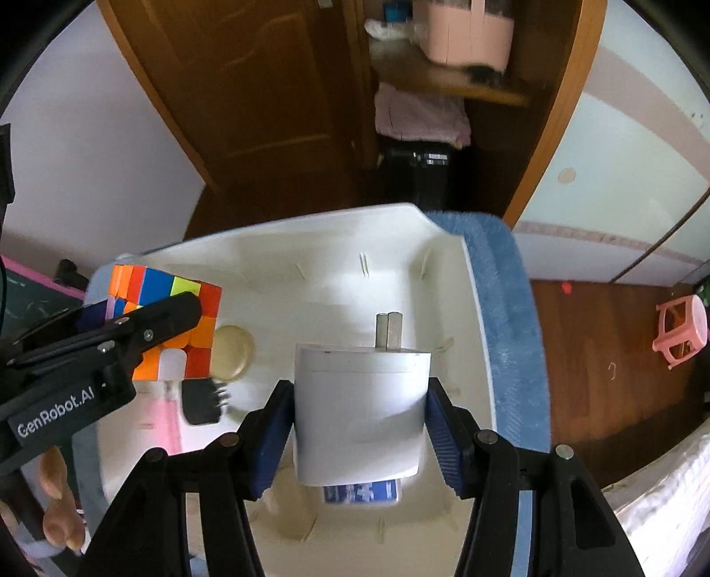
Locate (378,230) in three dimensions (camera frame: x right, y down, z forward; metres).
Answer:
(0.014, -0.060, 0.190)

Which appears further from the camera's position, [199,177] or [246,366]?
[199,177]

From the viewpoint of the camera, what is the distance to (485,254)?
0.813 feet

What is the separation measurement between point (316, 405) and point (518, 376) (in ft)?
0.650

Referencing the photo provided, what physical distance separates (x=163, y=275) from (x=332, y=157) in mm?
1221

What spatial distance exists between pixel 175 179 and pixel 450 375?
53.17 inches

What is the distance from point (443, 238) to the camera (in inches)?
7.32

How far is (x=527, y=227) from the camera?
2.019ft

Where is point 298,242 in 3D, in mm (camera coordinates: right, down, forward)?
(-46, -54, 199)

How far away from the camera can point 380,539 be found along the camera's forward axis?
15.1 cm

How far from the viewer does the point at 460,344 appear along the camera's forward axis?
17.0 cm

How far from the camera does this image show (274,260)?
0.718 ft

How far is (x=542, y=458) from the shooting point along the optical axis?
0.202 ft

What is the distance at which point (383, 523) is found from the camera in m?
0.175

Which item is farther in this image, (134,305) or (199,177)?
(199,177)

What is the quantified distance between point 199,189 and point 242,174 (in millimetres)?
241

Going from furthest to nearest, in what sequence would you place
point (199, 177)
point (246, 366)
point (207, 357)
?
point (199, 177) → point (246, 366) → point (207, 357)

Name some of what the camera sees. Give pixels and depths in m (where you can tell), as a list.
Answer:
- round beige disc (231, 353): 0.225 m
- cube (201, 333): 0.127 m
- brown wooden door (266, 111): 0.842 m
- white plug adapter (360, 413): 0.089 m
- pink stool (679, 337)
